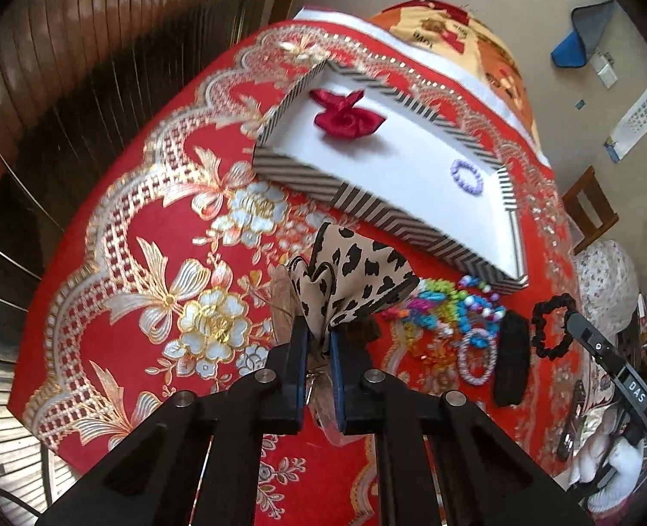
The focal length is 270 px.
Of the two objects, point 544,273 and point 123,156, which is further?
point 544,273

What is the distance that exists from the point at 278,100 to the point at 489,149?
1.366 ft

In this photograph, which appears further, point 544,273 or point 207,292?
point 544,273

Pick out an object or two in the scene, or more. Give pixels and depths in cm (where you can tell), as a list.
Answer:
- red embroidered tablecloth [118,256]: 16.2 cm
- purple bead bracelet [466,177]
- leopard-print bow [350,274]: 10.1 cm
- red satin bow [345,116]: 26.2 cm
- striped tray [363,200]: 21.5 cm

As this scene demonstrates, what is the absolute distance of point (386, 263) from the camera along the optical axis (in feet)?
0.322

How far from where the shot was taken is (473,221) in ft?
1.004

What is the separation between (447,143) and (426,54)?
241 mm

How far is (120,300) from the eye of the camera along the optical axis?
15.3 centimetres

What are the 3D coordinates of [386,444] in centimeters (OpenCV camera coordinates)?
(1.6, 4.5, 5.3)

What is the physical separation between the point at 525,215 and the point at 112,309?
1.957ft

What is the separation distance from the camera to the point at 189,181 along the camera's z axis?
20.3 centimetres

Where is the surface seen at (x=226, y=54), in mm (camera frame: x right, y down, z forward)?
(-143, -314, 288)

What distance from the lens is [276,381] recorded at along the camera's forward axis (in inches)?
3.02

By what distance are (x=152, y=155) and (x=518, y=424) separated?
20.29 inches

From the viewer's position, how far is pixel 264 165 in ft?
0.688

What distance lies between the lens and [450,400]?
66 millimetres

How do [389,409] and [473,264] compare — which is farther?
[473,264]

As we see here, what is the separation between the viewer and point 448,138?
13.69 inches
